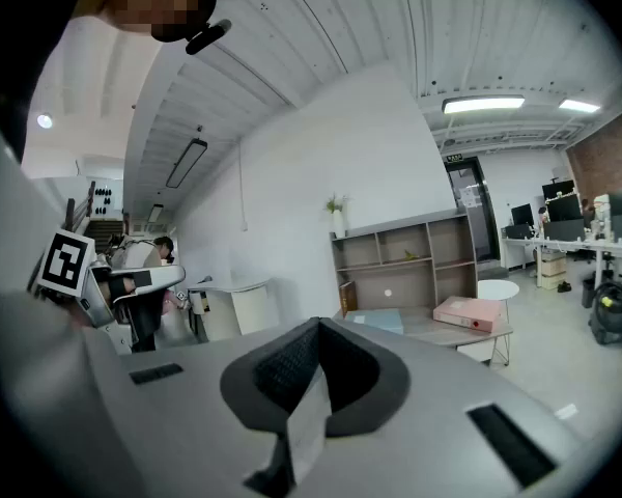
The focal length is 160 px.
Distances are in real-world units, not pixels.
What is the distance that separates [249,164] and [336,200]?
4.305 feet

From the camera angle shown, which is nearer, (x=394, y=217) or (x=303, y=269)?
(x=394, y=217)

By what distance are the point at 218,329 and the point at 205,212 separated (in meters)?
1.880

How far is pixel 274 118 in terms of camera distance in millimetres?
1477

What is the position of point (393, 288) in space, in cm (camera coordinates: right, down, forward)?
(56.9, 28.2, 98.7)

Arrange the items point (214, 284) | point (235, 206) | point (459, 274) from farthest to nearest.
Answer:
point (235, 206), point (214, 284), point (459, 274)

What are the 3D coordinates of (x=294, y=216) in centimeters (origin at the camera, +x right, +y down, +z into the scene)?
(-14.6, -29.3, 138.5)

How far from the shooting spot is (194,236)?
8.777 feet

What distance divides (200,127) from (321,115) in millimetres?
1543

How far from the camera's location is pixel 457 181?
242.8 cm

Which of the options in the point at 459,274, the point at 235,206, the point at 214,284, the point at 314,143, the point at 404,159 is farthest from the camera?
the point at 235,206

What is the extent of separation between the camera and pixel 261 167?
1.587 meters

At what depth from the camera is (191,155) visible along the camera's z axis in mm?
1407

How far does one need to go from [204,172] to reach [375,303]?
10.774 feet

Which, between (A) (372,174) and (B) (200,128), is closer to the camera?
(A) (372,174)

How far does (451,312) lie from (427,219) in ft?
1.722

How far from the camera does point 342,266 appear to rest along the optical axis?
3.769 feet

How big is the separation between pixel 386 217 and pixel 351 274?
0.482 metres

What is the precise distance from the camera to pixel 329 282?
1.250 m

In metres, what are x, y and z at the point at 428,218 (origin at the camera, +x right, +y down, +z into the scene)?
(0.734, -0.189, 0.817)

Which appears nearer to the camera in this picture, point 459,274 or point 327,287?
point 459,274

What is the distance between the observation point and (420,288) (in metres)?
0.891

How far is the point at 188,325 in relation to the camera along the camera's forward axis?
7.757 feet
